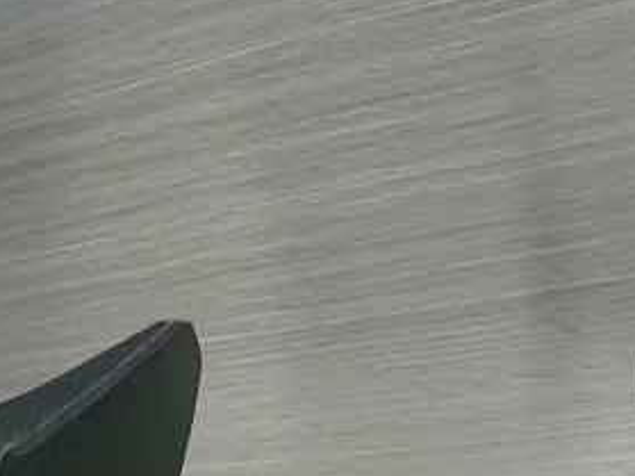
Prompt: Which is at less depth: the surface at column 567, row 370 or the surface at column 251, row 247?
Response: the surface at column 567, row 370

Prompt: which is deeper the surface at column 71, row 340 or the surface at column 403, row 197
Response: the surface at column 71, row 340

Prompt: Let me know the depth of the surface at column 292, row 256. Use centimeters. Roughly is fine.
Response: 37 centimeters

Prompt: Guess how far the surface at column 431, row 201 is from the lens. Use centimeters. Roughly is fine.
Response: 35 centimeters

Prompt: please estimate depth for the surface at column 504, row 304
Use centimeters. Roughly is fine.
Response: 33 centimeters

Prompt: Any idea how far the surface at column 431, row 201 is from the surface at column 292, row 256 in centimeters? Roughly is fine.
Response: 6 centimeters

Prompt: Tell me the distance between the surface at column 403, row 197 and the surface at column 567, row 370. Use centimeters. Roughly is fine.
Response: 9 centimeters

